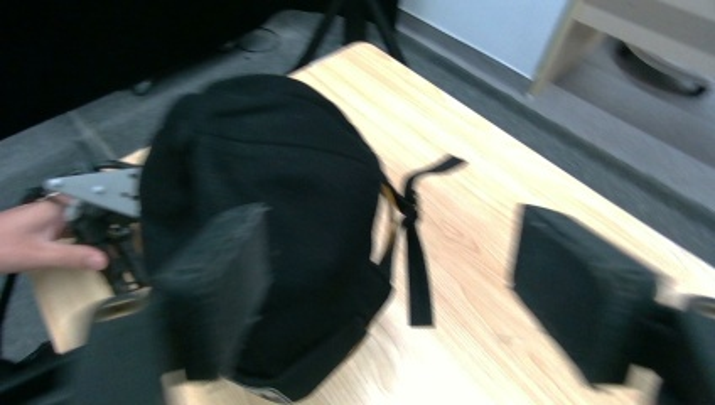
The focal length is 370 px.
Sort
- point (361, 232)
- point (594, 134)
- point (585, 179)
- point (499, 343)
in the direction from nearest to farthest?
point (361, 232) → point (499, 343) → point (585, 179) → point (594, 134)

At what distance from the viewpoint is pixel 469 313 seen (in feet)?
1.273

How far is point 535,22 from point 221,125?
1476 mm

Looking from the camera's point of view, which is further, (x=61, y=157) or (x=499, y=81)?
(x=499, y=81)

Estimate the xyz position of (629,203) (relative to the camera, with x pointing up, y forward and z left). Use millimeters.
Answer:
(-4, 1217, -913)

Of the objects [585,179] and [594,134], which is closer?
[585,179]

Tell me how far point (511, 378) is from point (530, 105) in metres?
1.372

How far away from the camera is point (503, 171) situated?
1.644 feet

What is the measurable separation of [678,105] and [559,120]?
0.526 m

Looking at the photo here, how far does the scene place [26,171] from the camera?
130.1cm

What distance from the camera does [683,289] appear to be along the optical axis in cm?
40.5

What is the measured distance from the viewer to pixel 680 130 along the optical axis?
139.9cm

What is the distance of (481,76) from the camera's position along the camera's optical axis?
1.588 m

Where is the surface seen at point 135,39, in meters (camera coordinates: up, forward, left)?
(0.627, 1.404, 0.853)

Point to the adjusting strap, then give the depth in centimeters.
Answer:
[417,245], 24.2 centimeters

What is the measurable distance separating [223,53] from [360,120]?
1451mm

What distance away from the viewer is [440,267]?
1.371ft

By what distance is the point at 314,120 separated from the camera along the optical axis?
0.652 ft
